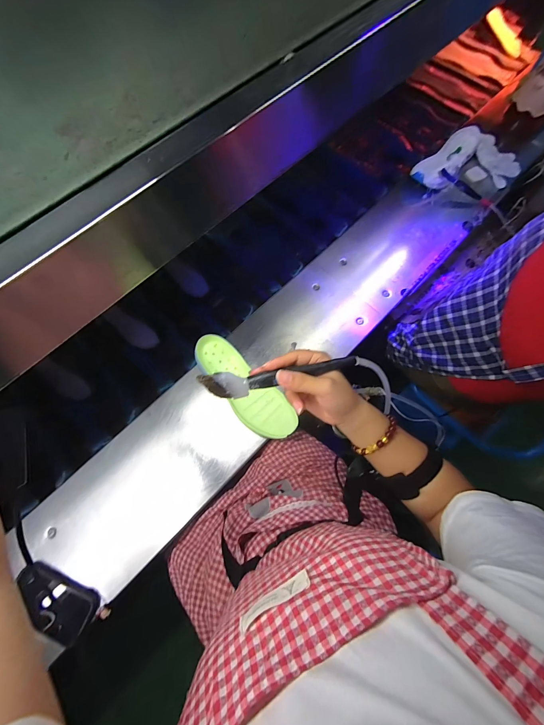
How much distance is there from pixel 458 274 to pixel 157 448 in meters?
1.019

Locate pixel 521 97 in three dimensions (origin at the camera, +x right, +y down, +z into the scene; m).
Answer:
(0.766, -0.812, 0.863)

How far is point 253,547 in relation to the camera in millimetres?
449

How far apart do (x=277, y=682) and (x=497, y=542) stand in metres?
0.194

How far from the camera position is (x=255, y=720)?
6.64 inches

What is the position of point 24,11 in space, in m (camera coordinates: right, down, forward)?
(-0.404, -0.574, 0.460)

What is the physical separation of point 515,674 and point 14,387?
84.8 cm

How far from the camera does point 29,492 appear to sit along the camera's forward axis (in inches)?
23.86

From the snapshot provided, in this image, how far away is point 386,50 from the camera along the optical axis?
2.213 ft

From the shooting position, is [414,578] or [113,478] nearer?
[414,578]

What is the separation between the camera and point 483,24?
1095mm

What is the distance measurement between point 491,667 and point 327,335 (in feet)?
1.906

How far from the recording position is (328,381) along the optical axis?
29.5 cm

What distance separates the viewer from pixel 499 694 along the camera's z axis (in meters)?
0.141

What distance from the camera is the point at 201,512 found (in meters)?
0.597

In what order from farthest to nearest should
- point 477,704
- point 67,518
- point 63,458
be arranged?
point 63,458 > point 67,518 > point 477,704

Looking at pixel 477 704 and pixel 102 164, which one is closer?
pixel 477 704

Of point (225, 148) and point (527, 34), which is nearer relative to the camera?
point (225, 148)

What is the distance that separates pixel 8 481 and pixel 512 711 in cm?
77.7

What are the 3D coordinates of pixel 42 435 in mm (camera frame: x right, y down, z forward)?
(-533, 170, 655)

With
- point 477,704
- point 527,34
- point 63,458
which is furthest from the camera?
point 527,34

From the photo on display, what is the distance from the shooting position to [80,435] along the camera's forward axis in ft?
2.347

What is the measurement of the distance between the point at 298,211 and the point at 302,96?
27.4 centimetres
